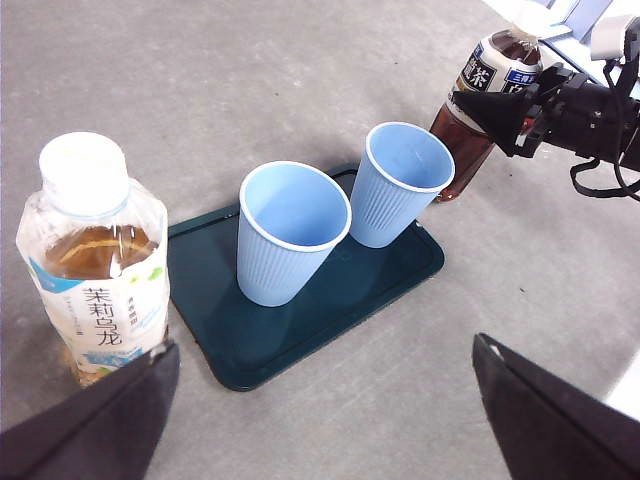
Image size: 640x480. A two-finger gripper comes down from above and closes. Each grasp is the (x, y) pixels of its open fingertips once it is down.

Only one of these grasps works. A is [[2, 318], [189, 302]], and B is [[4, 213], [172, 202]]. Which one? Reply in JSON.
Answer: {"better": "B", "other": "misses"}

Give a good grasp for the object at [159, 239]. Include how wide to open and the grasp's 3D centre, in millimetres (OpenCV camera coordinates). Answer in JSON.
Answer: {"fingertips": [[12, 232], [170, 210]], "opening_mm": 61, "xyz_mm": [-100, -9, 197]}

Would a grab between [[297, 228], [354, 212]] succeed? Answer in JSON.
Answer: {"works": true}

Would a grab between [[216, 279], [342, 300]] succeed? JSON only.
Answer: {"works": false, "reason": "misses"}

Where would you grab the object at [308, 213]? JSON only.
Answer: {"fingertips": [[228, 223], [344, 246]]}

